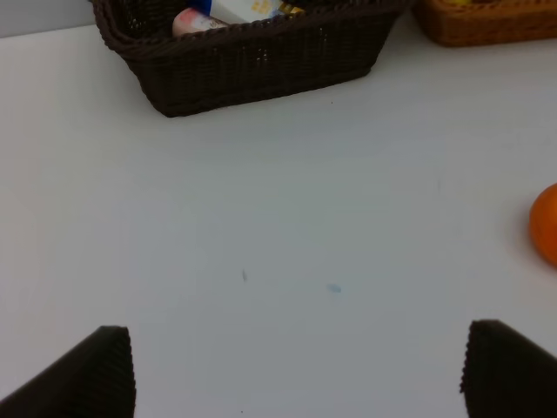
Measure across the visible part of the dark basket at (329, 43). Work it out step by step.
Actual size ≈ 25.4 cm
Edge pixels: (123, 58), (376, 58)
Apparent size = 376 - 123 = 253 px
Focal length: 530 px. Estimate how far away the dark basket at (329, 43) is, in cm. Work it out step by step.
Depth = focal length * actual size / apparent size = 530 * 25.4 / 253 = 53.2 cm
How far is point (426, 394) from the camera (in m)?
0.375
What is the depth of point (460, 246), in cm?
44.9
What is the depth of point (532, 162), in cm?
50.8
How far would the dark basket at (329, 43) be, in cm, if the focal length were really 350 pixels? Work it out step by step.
Depth = focal length * actual size / apparent size = 350 * 25.4 / 253 = 35.1 cm
